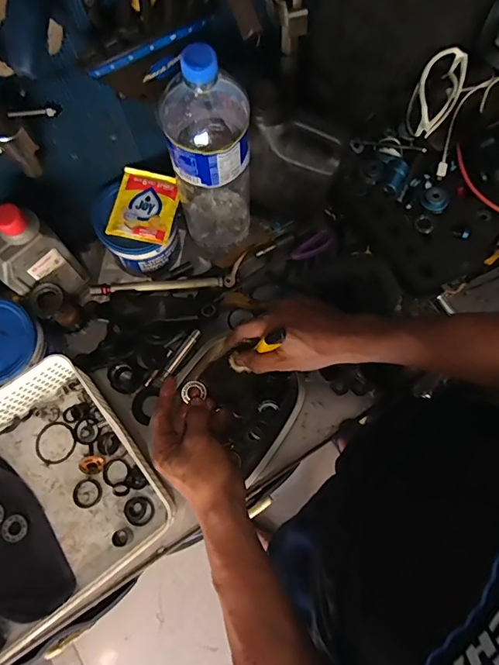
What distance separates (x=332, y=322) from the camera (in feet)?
1.542

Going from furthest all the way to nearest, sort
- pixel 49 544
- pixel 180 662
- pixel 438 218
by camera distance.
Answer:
1. pixel 180 662
2. pixel 438 218
3. pixel 49 544

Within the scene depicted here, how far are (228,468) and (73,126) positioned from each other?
40.3 centimetres

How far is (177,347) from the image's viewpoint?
1.962 feet

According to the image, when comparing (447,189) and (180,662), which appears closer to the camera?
(447,189)

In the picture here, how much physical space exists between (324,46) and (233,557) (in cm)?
54.9

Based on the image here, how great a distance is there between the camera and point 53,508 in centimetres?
55.2

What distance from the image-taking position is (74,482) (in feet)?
1.860

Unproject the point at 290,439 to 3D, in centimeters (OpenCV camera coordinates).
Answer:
(5.5, 14.0, 58.1)

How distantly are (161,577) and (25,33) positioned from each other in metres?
1.333

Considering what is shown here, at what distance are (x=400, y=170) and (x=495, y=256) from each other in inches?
6.60

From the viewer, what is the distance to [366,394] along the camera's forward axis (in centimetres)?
59.3

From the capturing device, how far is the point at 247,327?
0.504 metres

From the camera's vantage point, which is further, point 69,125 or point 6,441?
point 6,441

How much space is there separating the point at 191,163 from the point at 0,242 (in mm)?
231

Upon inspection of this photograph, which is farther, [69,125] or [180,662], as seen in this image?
[180,662]

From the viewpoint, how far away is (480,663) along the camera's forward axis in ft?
0.738

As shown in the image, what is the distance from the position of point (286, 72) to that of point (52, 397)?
0.501 meters

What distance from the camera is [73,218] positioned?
619 mm

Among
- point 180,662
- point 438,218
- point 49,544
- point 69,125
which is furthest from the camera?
point 180,662

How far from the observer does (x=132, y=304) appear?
23.50 inches

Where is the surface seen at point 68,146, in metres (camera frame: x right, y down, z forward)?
(-0.205, -0.211, 0.501)

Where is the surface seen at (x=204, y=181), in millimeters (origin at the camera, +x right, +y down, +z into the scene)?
(-48, -160, 469)
